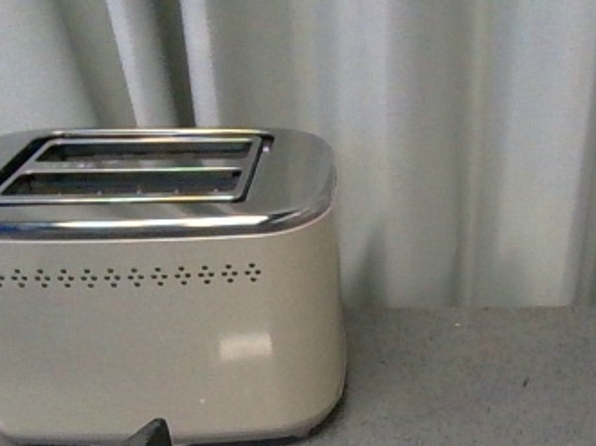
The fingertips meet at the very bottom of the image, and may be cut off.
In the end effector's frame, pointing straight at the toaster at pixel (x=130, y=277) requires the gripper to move down.
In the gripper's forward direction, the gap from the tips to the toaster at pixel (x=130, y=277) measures 28.1 centimetres.
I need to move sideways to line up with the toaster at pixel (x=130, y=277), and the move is 16.0 centimetres left.
